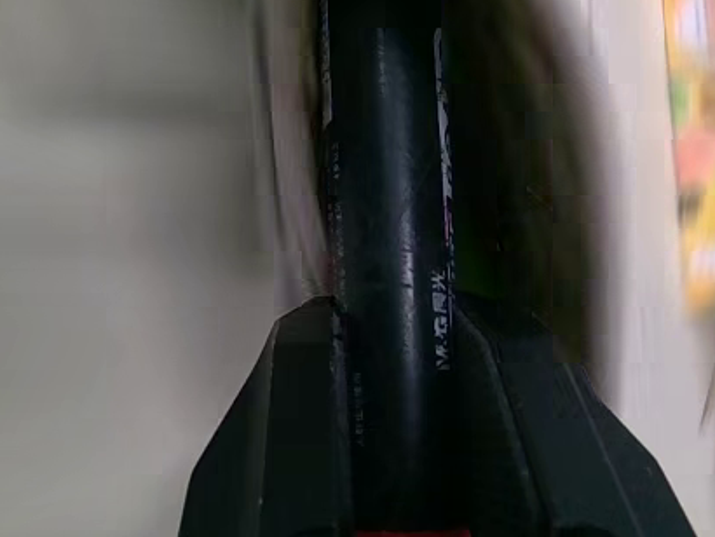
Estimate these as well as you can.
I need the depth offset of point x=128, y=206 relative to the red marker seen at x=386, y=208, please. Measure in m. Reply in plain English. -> The extra depth of point x=128, y=206 over the red marker seen at x=386, y=208 is 0.056 m.
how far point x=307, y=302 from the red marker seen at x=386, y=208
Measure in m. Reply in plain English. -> The actual distance between point x=307, y=302 and the red marker seen at x=386, y=208 is close to 0.018 m.
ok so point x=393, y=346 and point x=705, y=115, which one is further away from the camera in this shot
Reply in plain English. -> Looking at point x=393, y=346 and point x=705, y=115, the one further back is point x=705, y=115.
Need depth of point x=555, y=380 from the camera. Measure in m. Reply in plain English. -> Point x=555, y=380 is at a depth of 0.074 m.
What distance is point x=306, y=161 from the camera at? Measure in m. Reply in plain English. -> The camera sees point x=306, y=161 at a depth of 0.105 m.
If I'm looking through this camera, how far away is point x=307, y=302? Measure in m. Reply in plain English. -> The picture puts point x=307, y=302 at a depth of 0.096 m.
